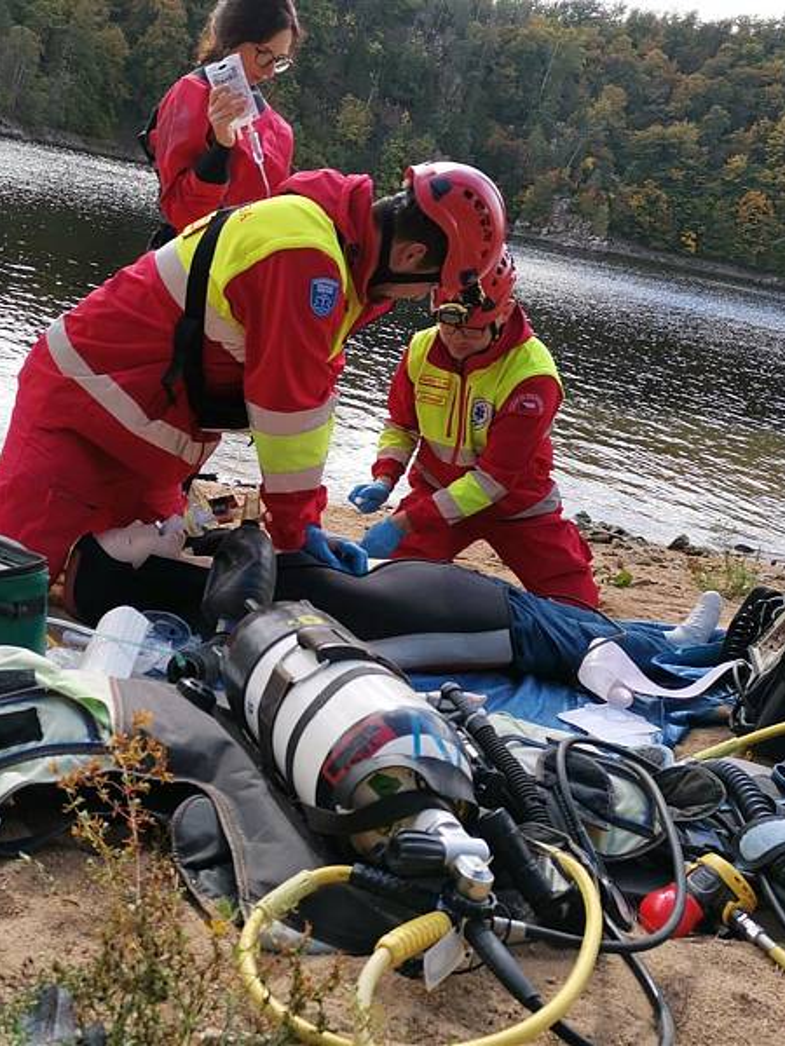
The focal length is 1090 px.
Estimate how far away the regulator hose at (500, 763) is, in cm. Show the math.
Edges: (452, 685), (548, 827)
True size ≈ 43.0 cm
Size in pixels = √((548 - 452)² + (827 - 685)²) = 171 px
Depth = focal length × true size / size in pixels = 1090 × 43.0 / 171 = 274.1 cm
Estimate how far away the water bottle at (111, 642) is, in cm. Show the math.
Edges: (129, 606), (103, 675)
True size ≈ 24.4 cm
Size in pixels = √((129 - 103)² + (675 - 606)²) = 74 px
Depth = focal length × true size / size in pixels = 1090 × 24.4 / 74 = 359.4 cm
